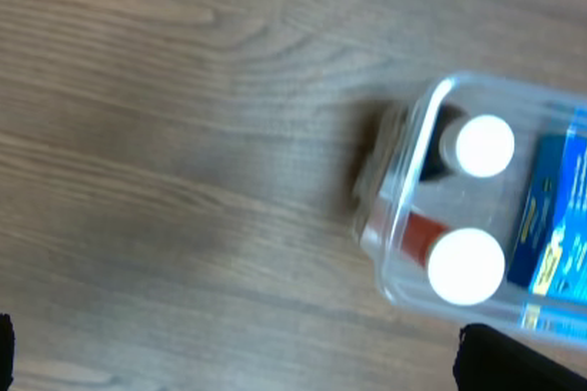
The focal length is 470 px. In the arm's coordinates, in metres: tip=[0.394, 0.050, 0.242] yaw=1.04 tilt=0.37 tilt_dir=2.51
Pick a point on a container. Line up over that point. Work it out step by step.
Container: at (467, 201)
Going straight down, the gripper lands at: (219, 192)
Error right in the image ≈ 0.188 m
Error up in the image ≈ -0.006 m
Image right, in the arm's axes = (cos(yaw), sin(yaw)) = (cos(1.04), sin(1.04)) = (0.506, 0.862)
Image up, in the arm's axes = (-sin(yaw), cos(yaw)) = (-0.862, 0.506)
Move = error right × image right + error up × image up = 0.188 × (0.506, 0.862) + (-0.006) × (-0.862, 0.506) = (0.100, 0.159) m
Goal = tip + move = (0.394, 0.050) + (0.100, 0.159) = (0.494, 0.209) m
Distance to move = √(0.100² + 0.159²) = 0.188 m
Lined up before moving (within 0.02 m)? 0.188 ≥ 0.02, so no
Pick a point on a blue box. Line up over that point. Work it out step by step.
Blue box: at (576, 261)
Going straight down, the gripper lands at: (219, 192)
Error right in the image ≈ 0.245 m
Error up in the image ≈ -0.042 m
Image right, in the arm's axes = (cos(yaw), sin(yaw)) = (cos(1.04), sin(1.04)) = (0.506, 0.862)
Image up, in the arm's axes = (-sin(yaw), cos(yaw)) = (-0.862, 0.506)
Move = error right × image right + error up × image up = 0.245 × (0.506, 0.862) + (-0.042) × (-0.862, 0.506) = (0.160, 0.190) m
Goal = tip + move = (0.394, 0.050) + (0.160, 0.190) = (0.554, 0.240) m
Distance to move = √(0.160² + 0.190²) = 0.248 m
Lined up before moving (within 0.02 m)? 0.248 ≥ 0.02, so no
